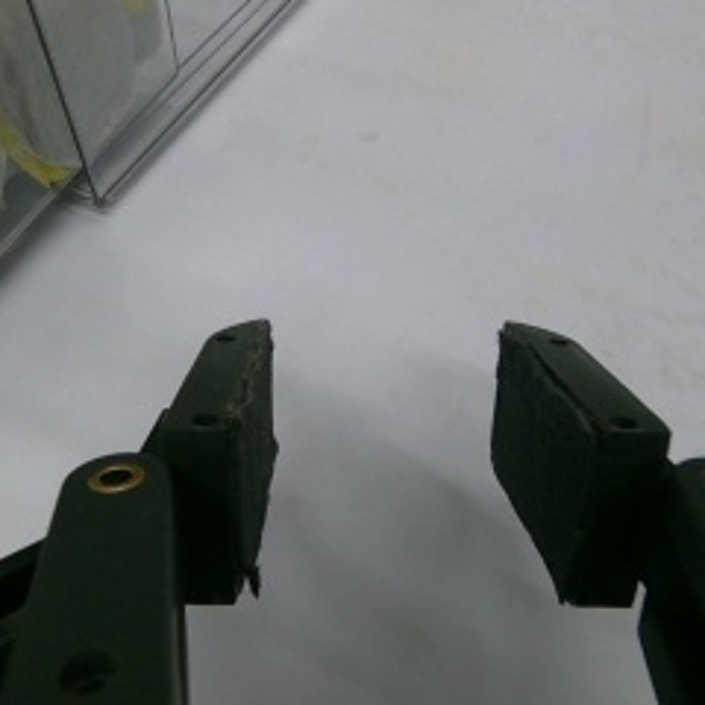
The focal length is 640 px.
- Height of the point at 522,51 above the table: 0.0 centimetres.
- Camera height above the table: 11.1 centimetres.
